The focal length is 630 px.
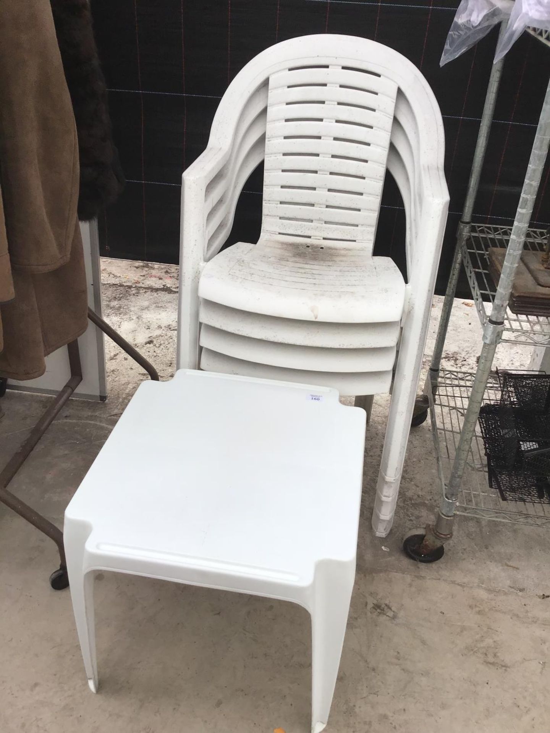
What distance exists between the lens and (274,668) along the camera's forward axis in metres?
1.27

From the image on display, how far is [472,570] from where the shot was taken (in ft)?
4.96

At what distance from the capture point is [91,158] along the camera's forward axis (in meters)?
1.27

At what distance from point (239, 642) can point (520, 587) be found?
674mm

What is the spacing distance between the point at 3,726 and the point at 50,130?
1.07 m

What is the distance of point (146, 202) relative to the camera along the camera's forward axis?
2.47 metres

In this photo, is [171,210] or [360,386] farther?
[171,210]

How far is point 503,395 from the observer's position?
178 cm

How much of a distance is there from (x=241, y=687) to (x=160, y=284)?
180cm

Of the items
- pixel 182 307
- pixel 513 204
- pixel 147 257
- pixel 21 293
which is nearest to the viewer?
pixel 21 293

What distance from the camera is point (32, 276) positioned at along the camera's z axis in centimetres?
125

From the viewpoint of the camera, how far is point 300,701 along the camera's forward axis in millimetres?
1208

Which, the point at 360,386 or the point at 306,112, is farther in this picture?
the point at 306,112

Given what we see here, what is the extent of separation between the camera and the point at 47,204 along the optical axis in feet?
3.86

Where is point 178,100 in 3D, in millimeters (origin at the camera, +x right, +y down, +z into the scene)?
(-348, -956, 2256)

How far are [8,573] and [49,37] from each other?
112cm

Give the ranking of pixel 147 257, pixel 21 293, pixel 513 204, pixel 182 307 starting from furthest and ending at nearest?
1. pixel 147 257
2. pixel 513 204
3. pixel 182 307
4. pixel 21 293

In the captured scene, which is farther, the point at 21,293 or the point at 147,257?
the point at 147,257

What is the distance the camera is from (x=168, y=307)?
253 cm

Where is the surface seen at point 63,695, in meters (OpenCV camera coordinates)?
(-0.40, 0.63, 1.19)

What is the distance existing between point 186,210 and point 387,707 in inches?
43.5

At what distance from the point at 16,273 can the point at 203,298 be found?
0.40 meters

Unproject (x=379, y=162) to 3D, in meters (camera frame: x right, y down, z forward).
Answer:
(0.28, -0.54, 1.67)
